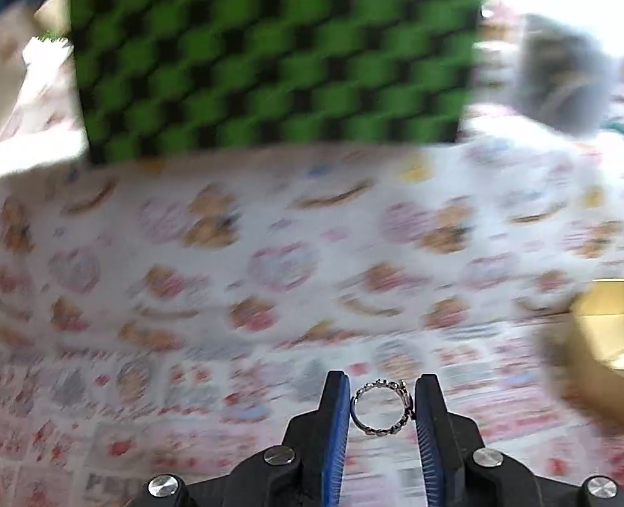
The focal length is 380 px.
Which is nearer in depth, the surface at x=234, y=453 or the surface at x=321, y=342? surface at x=234, y=453
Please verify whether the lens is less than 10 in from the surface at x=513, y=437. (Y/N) Y
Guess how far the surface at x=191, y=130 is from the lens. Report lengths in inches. 5.8
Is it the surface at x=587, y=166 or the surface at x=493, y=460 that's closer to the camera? surface at x=493, y=460
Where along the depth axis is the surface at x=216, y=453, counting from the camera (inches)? 7.0
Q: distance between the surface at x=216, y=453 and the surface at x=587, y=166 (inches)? 10.7
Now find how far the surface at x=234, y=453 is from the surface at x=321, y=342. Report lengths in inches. 3.7
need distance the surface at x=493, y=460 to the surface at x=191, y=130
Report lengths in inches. 6.0
